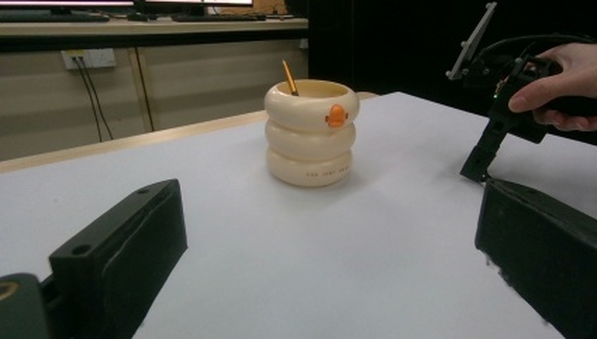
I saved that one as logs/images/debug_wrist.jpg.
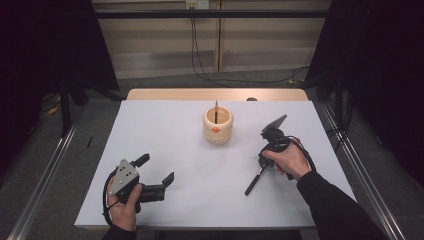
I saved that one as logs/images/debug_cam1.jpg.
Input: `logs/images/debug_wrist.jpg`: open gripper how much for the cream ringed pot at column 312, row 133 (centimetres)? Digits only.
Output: 10
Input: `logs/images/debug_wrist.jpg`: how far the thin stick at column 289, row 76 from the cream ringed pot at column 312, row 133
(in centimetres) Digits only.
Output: 9
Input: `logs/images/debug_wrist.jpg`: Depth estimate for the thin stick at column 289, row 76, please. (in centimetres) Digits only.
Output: 35
